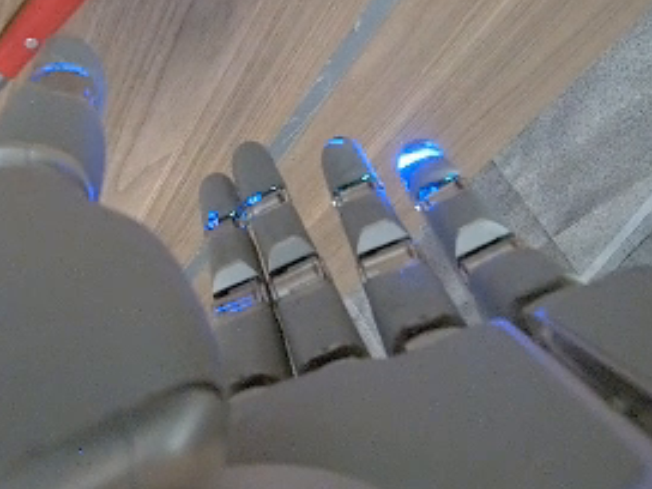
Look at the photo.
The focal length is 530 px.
Q: Which is nearest the camera out of point (619, 142) and the fork @ (8, 56)?
A: the fork @ (8, 56)
Q: Could you estimate how far point (20, 77) is from the camera? A rough figure will do.
A: 210 millimeters
Q: camera to point (190, 87) distance pls
A rough figure will do.
A: 276 millimeters
Q: Tell me how far into the scene point (459, 113) sits, measured from the camera. A rough figure will do.
A: 452 millimeters
